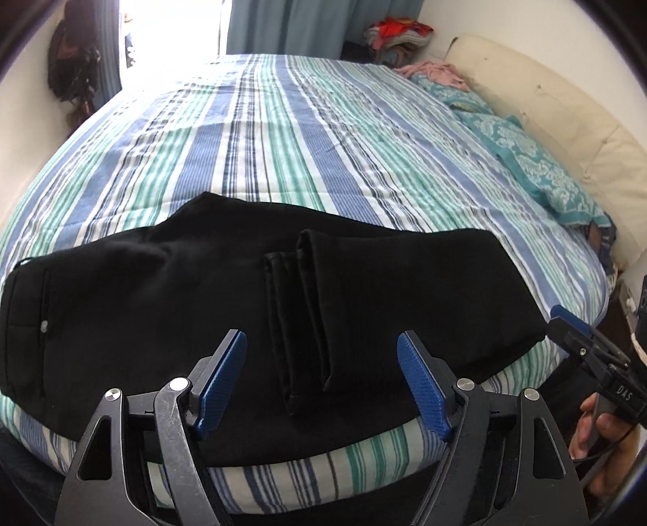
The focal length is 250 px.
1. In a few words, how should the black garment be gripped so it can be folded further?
Pinch the fabric edges gently
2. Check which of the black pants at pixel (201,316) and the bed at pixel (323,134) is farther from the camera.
the bed
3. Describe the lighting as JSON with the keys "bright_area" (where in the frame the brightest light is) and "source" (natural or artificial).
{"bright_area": "top left", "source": "natural"}
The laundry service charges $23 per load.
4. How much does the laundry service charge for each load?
It charges $23 per load.
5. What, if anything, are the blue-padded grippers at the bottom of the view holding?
They are open and not holding anything.
